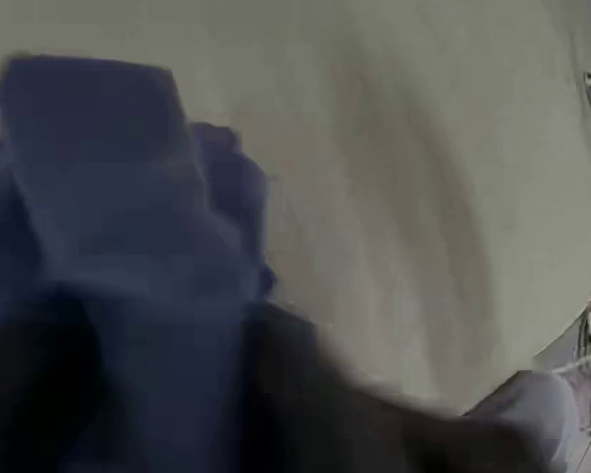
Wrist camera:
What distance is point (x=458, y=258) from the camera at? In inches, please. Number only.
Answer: 11.0
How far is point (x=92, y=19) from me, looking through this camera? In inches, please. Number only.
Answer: 6.8
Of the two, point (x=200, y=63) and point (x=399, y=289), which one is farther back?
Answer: point (x=399, y=289)
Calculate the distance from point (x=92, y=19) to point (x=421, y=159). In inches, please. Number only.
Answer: 9.0
